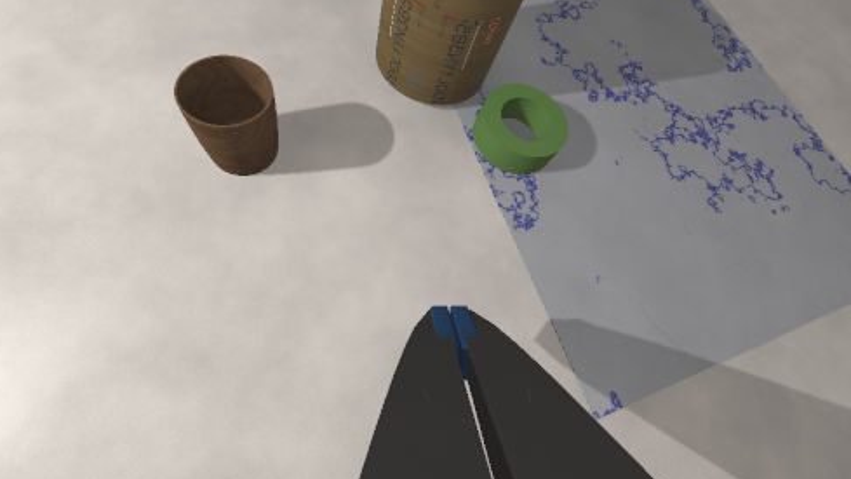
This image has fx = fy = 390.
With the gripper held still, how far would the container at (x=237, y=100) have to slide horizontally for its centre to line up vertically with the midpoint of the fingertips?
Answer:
14 centimetres
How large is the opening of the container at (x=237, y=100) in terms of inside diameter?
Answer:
4 centimetres
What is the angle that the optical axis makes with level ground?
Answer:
64°
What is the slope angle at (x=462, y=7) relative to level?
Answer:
90°
